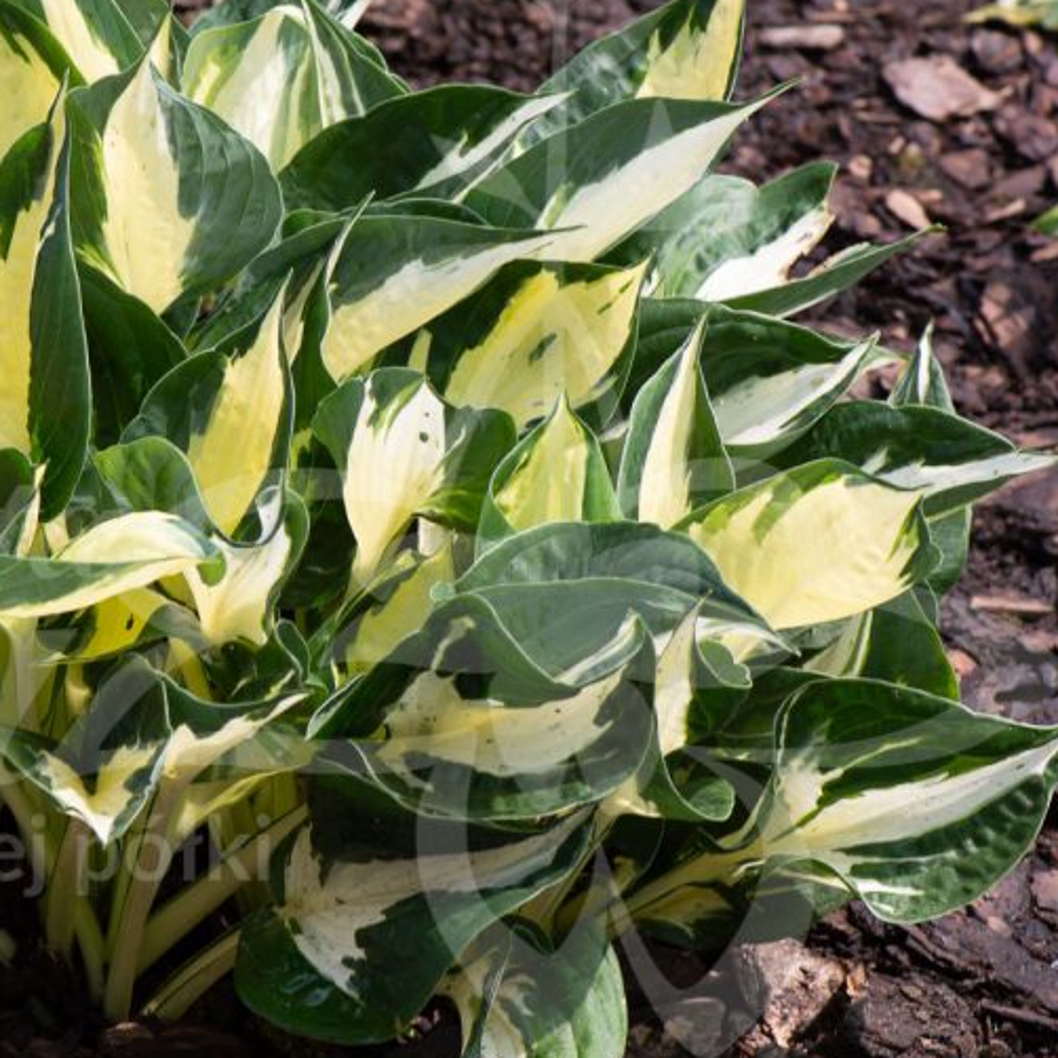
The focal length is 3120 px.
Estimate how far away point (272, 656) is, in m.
0.520
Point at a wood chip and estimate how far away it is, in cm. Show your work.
Position in the image: (938, 89)
Endpoints: (886, 74), (997, 104)
Apparent size = √((997 - 886)² + (104 - 74)²) = 115 px
True size ≈ 3.3 cm
Depth = focal length · true size / apparent size = 3120 · 3.3 / 115 = 89.5 cm
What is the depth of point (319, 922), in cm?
54.9
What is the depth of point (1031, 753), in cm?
53.9
